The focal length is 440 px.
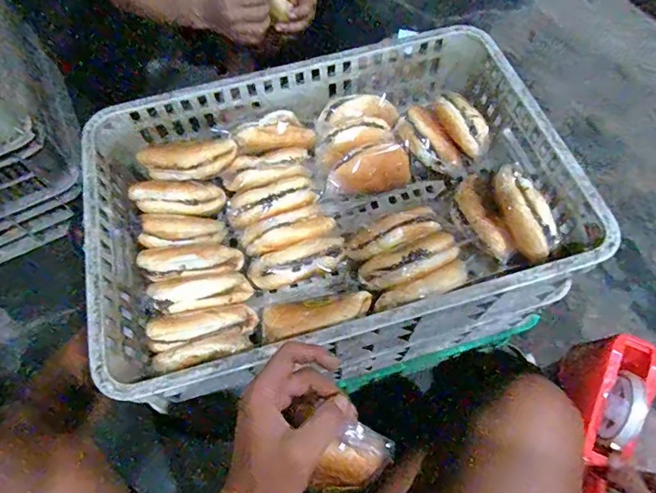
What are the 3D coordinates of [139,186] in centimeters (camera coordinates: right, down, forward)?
(-28.0, -8.9, 65.3)

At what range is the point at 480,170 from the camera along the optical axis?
0.70m

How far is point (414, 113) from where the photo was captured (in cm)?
74.1

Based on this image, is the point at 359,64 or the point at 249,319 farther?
the point at 359,64

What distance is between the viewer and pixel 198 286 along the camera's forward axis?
0.58m

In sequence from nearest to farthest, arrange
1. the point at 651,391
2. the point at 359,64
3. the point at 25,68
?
the point at 651,391
the point at 359,64
the point at 25,68

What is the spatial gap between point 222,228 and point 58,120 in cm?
51.6

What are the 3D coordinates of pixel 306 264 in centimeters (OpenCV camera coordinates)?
(-2.9, 2.4, 59.2)

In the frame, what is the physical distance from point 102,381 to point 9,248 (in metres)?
0.84

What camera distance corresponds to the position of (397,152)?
0.67m

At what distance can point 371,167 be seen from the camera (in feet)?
2.22

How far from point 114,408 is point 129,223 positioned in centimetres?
27.3

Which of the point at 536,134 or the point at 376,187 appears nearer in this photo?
the point at 536,134

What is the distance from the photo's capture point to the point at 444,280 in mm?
583

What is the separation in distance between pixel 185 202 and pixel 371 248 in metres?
0.28

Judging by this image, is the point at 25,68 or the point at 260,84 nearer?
the point at 260,84

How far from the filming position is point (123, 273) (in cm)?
61.4

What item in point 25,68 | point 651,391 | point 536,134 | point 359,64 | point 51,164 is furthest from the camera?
point 51,164

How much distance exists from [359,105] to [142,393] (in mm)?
509

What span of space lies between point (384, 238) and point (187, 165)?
0.31 meters

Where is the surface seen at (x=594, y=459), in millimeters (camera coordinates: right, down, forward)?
(312, 249, 516)

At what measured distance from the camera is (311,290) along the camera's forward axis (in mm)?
663

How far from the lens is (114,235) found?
24.46 inches
